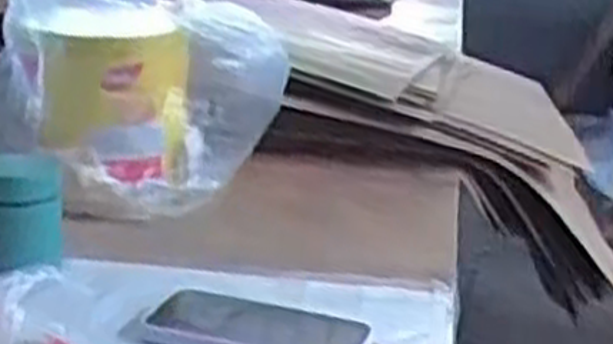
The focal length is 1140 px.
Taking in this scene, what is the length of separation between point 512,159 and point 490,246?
155 mm

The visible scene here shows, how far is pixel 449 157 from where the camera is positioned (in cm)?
123.5

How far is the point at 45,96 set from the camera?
1.061 m

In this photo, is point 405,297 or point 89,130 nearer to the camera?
point 405,297

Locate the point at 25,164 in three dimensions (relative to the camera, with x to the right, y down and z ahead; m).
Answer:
(-0.212, -0.005, 0.869)

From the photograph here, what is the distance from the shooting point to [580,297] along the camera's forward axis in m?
1.425

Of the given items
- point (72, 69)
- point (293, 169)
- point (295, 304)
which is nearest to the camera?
point (295, 304)

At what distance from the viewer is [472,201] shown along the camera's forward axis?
1292mm

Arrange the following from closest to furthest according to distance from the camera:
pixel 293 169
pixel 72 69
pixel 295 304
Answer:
pixel 295 304 < pixel 72 69 < pixel 293 169

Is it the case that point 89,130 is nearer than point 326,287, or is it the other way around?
point 326,287

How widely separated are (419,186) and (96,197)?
1.178 feet

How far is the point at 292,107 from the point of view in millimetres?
1252

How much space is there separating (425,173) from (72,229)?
38.6 cm

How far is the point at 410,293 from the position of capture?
0.881 metres

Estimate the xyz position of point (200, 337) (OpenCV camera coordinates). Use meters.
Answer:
(-0.073, 0.115, 0.789)

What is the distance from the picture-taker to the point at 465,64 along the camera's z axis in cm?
171.2

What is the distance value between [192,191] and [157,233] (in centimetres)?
5.1

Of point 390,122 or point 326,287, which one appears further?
point 390,122

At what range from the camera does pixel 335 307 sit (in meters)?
0.853

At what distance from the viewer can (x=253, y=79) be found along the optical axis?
114.6cm

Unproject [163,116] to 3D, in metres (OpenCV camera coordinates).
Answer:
(-0.133, -0.052, 1.072)

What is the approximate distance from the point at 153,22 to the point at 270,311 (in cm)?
36.9

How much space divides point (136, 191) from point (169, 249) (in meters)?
0.061
